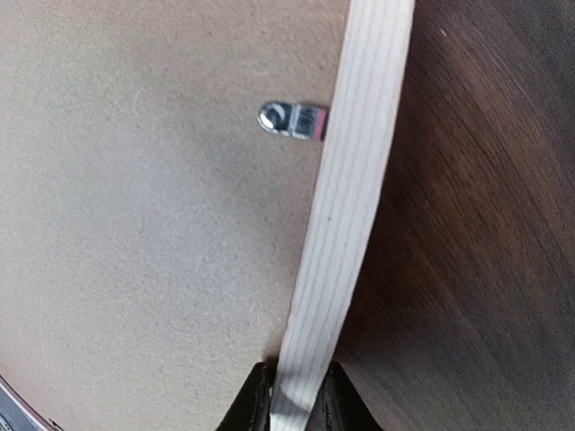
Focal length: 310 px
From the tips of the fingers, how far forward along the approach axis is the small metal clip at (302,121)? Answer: Around 1.9cm forward.
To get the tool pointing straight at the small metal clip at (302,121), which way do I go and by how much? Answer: It needs 0.1cm to the right and 7.8cm up.
